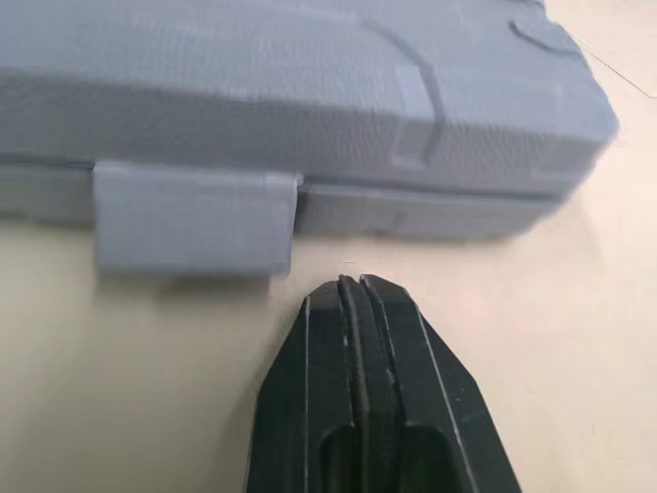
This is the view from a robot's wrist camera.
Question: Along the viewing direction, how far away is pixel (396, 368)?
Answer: Around 0.061 metres

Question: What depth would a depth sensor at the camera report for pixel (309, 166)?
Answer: Around 0.081 metres

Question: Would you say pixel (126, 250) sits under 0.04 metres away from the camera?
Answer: No

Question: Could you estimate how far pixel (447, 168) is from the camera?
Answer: Around 0.089 metres

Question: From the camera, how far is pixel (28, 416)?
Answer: Around 0.074 metres

